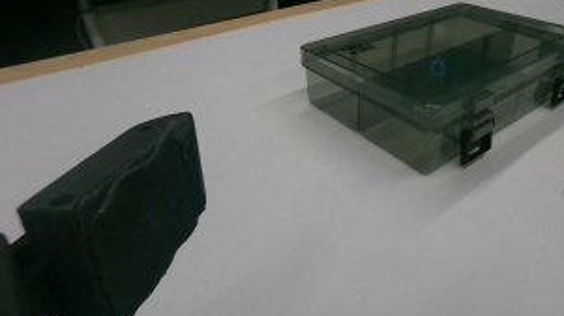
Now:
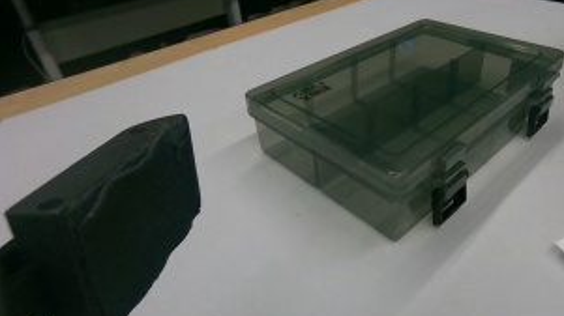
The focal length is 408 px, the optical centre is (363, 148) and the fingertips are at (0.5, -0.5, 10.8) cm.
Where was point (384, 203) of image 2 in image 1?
[420, 139]
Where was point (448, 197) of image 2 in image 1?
[476, 138]
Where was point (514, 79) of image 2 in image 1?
[542, 48]
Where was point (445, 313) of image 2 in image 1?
[466, 228]
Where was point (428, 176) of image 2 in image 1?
[459, 116]
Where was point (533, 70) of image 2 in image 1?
[559, 45]
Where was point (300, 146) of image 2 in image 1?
[347, 90]
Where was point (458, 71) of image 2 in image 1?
[490, 47]
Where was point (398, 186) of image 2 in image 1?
[432, 118]
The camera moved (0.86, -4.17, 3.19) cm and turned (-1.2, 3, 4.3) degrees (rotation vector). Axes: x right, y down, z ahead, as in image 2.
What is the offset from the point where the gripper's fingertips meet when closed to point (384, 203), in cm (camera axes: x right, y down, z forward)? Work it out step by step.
In image 1: (420, 139)
Lens distortion: small
Corrected for the turn = (420, 139) rotated by (1.2, -3, -4.3) degrees = (397, 127)
Shift in y = 127 − 203 = -76 px
Pixels from centre = 127 − 148 = -21 px
Depth = (focal length × move down − pixels from centre × move ahead) / shift = (408 × (-4.17) − (-21) × 3.19) / (-76) = (-1701.36 − (-66.99)) / (-76) = -1634.37 / (-76) = 21.5 cm
Right of the camera = (x − centre x) × depth / focal length = (384 − 363) × 21.5 / 408 = 1.1 cm
Down from the camera = (y − centre y) × depth / focal length = (203 − 148) × 21.5 / 408 = 2.9 cm
From the fingertips = (right, down, depth) − fingertips = (1.1, 2.9, 21.5) − (0.5, -0.5, 10.8) = (0.6, 3.4, 10.7) cm
Is that point where the fingertips would close? no
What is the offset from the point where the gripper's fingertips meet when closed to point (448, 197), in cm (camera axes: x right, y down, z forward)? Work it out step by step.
In image 1: (476, 138)
Lens distortion: small
Corrected for the turn = (476, 138) rotated by (1.2, -3, -4.3) degrees = (452, 122)
Shift in y = 122 − 197 = -75 px
Pixels from centre = 122 − 148 = -26 px
Depth = (focal length × move down − pixels from centre × move ahead) / shift = (408 × (-4.17) − (-26) × 3.19) / (-75) = (-1701.36 − (-82.94)) / (-75) = -1618.42 / (-75) = 21.6 cm
Right of the camera = (x − centre x) × depth / focal length = (448 − 363) × 21.6 / 408 = 4.5 cm
Down from the camera = (y − centre y) × depth / focal length = (197 − 148) × 21.6 / 408 = 2.6 cm
From the fingertips = (right, down, depth) − fingertips = (4.5, 2.6, 21.6) − (0.5, -0.5, 10.8) = (4.0, 3.1, 10.8) cm
Is that point where the fingertips would close? no
